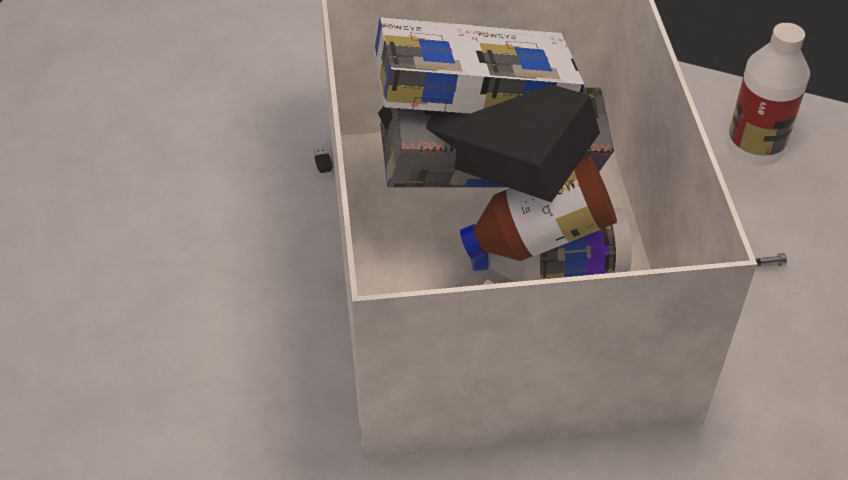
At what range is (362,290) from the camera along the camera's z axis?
1143mm

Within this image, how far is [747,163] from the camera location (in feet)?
4.135

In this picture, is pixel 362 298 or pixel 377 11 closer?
pixel 362 298

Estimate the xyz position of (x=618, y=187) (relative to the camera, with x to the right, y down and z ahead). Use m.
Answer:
(0.201, -0.054, 1.233)

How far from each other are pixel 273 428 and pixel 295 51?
19.90 inches

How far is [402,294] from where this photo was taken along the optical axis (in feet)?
2.834

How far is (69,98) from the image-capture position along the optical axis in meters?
1.323

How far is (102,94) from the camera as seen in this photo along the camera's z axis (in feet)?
4.355

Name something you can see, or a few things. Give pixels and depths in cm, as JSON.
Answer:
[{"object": "bottle", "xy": [769, 98], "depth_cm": 118.9}]

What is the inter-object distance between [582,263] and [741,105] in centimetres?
26.6

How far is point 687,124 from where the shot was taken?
1.007 metres

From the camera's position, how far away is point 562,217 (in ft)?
3.387

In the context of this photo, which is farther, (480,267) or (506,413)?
(480,267)

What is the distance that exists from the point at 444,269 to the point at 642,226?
201 mm

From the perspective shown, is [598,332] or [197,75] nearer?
[598,332]

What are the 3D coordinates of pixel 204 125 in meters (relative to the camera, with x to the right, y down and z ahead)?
(-0.238, -0.124, 1.295)

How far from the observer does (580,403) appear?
100.0 cm

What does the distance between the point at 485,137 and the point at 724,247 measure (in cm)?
22.2
